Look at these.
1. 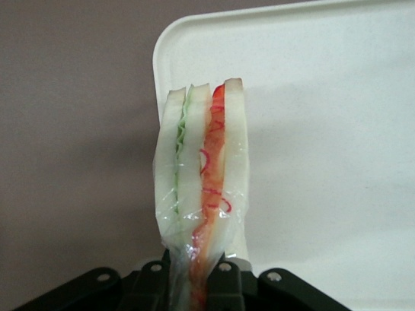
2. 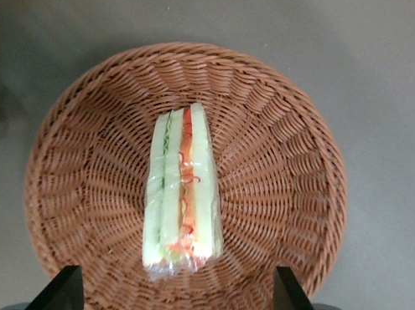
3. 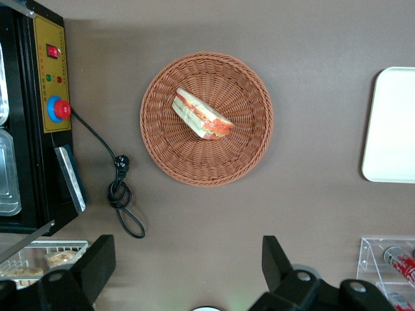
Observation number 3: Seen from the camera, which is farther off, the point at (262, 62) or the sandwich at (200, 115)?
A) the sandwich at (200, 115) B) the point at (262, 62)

B) the point at (262, 62)

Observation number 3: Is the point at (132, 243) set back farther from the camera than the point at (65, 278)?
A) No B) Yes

B) Yes

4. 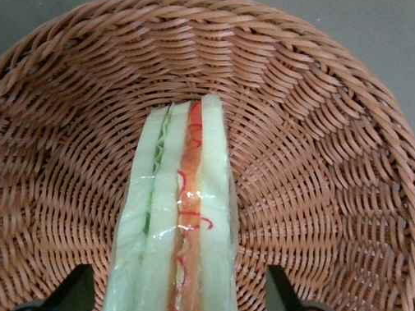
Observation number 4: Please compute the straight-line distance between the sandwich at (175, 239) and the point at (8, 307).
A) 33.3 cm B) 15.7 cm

B) 15.7 cm

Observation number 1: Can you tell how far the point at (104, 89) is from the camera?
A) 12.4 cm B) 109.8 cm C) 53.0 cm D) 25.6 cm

D) 25.6 cm

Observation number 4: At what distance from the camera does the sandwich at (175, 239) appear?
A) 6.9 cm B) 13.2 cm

B) 13.2 cm

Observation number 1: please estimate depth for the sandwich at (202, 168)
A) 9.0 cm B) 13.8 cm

B) 13.8 cm

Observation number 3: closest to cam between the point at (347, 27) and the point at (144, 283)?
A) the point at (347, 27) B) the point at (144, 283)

A) the point at (347, 27)

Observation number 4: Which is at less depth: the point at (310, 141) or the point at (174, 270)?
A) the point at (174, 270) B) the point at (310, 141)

A) the point at (174, 270)

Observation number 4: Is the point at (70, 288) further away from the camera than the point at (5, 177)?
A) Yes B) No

B) No

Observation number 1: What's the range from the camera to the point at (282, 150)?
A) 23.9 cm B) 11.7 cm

A) 23.9 cm

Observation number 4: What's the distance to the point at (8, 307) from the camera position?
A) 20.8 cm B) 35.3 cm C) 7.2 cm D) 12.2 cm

A) 20.8 cm

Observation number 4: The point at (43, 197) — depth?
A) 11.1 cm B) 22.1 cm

B) 22.1 cm

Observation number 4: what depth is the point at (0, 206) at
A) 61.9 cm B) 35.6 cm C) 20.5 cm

C) 20.5 cm

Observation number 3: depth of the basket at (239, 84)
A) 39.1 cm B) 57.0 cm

B) 57.0 cm

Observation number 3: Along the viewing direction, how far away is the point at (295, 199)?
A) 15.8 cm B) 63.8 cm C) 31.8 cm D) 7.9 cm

B) 63.8 cm

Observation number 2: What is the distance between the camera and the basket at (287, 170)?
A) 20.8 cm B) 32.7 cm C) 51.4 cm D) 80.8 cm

B) 32.7 cm

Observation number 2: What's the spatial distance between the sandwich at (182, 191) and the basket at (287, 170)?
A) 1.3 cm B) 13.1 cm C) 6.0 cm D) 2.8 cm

B) 13.1 cm

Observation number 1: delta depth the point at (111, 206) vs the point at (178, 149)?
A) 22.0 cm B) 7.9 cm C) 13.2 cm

C) 13.2 cm

